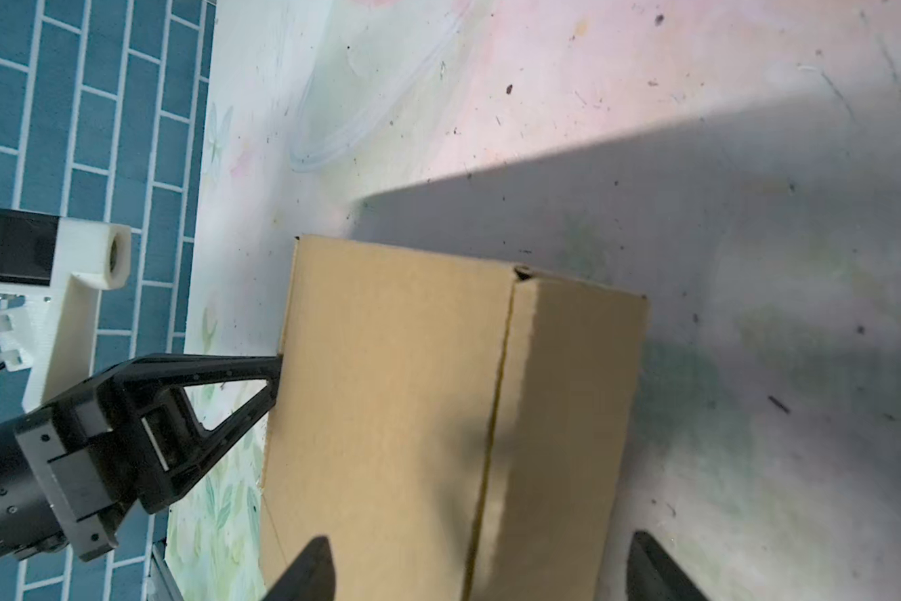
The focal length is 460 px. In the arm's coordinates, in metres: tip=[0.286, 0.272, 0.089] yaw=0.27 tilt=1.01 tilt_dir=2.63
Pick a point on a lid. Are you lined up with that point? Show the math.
Lid: at (396, 398)
Going straight down, the gripper lands at: (479, 555)
Gap right in the picture ≈ -0.040 m
Gap up in the picture ≈ 0.030 m
Picture right, in the arm's axes = (cos(yaw), sin(yaw)) = (cos(0.27), sin(0.27)) = (0.964, 0.267)
Picture up, in the arm's axes = (-sin(yaw), cos(yaw)) = (-0.267, 0.964)
Move = gap right * picture right + gap up * picture up = -0.040 * (0.964, 0.267) + 0.030 * (-0.267, 0.964) = (-0.047, 0.018) m
New position = tip + move = (0.286, 0.272) + (-0.047, 0.018) = (0.239, 0.290) m
Length of the move = sqrt((-0.047)^2 + 0.018^2) = 0.050 m
Lined up (within 0.02 m)? 0.050 >= 0.02, so no
